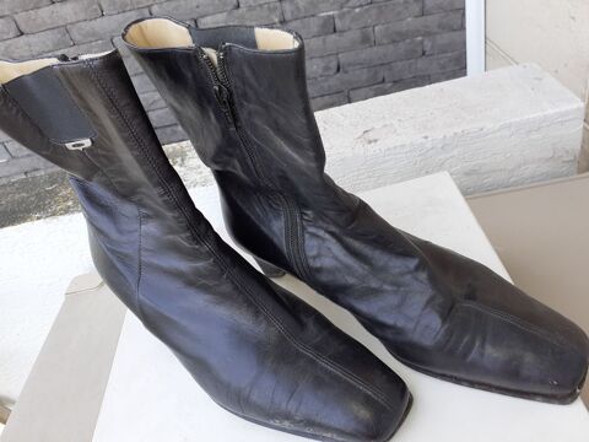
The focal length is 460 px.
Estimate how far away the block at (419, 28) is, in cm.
109.9
